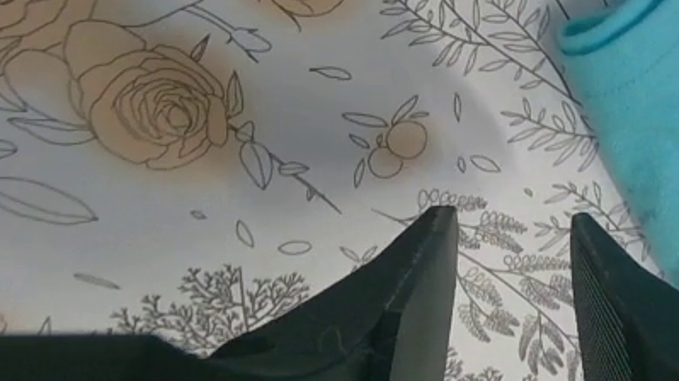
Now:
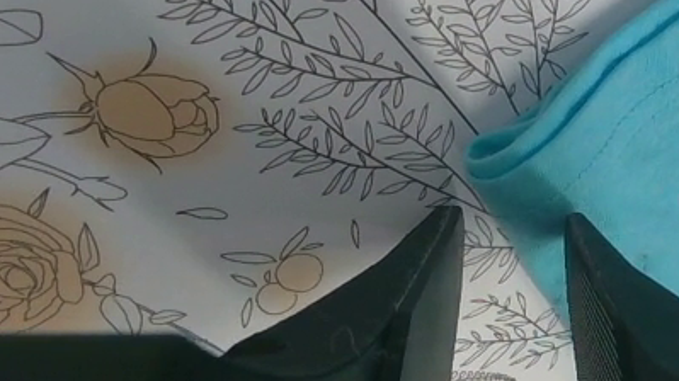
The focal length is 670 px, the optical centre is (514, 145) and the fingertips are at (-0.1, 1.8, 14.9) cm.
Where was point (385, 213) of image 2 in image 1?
[484, 90]
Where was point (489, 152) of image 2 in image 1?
[578, 36]
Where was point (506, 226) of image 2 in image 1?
[588, 114]
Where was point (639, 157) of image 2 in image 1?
out of view
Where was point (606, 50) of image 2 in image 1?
out of view
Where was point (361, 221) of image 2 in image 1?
[463, 95]
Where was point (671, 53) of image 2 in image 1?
out of view
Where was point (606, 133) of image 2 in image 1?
out of view
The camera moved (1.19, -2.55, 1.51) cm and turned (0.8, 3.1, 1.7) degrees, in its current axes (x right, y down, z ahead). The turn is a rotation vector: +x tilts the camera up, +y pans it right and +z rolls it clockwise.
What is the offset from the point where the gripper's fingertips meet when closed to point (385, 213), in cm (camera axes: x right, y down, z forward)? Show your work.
In image 1: (484, 90)
Lens distortion: small
Corrected for the turn = (484, 90) rotated by (-0.8, -3.1, -1.7) degrees = (446, 101)
Disparity in y = 101 − 213 = -112 px
Pixels from centre = 101 − 145 = -44 px
Depth = (focal length × move down − pixels from centre × move ahead) ÷ disparity = (670 × (-2.55) − (-44) × 1.51) ÷ (-112) = (-1708.5 − (-66.44)) ÷ (-112) = -1642.06 ÷ (-112) = 14.7 cm
Right of the camera = (x − centre x) × depth ÷ focal length = (385 − 514) × 14.7 ÷ 670 = -2.8 cm
Down from the camera = (y − centre y) × depth ÷ focal length = (213 − 145) × 14.7 ÷ 670 = 1.5 cm
From the fingertips = (right, down, depth) − fingertips = (-2.8, 1.5, 14.7) − (-0.1, 1.8, 14.9) = (-2.7, -0.3, -0.2) cm
Between the fingers? maybe
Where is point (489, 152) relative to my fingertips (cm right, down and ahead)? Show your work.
In image 1: (578, 36)
Lens distortion: small
Corrected for the turn = (578, 36) rotated by (-0.8, -3.1, -1.7) degrees = (538, 45)
Disparity in y = 45 − 152 = -107 px
Pixels from centre = 45 − 145 = -100 px
Depth = (focal length × move down − pixels from centre × move ahead) ÷ disparity = (670 × (-2.55) − (-100) × 1.51) ÷ (-107) = (-1708.5 − (-151)) ÷ (-107) = -1557.5 ÷ (-107) = 14.6 cm
Right of the camera = (x − centre x) × depth ÷ focal length = (489 − 514) × 14.6 ÷ 670 = -0.5 cm
Down from the camera = (y − centre y) × depth ÷ focal length = (152 − 145) × 14.6 ÷ 670 = 0.2 cm
From the fingertips = (right, down, depth) − fingertips = (-0.5, 0.2, 14.6) − (-0.1, 1.8, 14.9) = (-0.4, -1.6, -0.3) cm
Between the fingers? maybe
